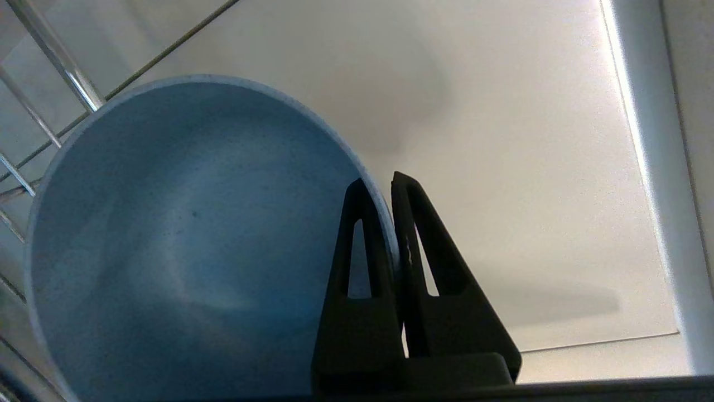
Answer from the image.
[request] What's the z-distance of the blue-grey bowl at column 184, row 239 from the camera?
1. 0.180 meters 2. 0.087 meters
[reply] 1.
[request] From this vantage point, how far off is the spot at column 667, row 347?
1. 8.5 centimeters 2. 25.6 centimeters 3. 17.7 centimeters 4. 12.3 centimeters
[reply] 2.
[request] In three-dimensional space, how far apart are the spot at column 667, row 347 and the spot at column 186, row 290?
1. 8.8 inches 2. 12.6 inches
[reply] 2.
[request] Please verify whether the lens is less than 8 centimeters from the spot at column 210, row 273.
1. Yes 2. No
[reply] 2.
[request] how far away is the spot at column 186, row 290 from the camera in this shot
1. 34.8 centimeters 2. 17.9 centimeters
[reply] 2.
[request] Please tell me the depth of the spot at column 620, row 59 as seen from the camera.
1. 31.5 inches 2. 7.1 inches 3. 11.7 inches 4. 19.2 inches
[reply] 2.
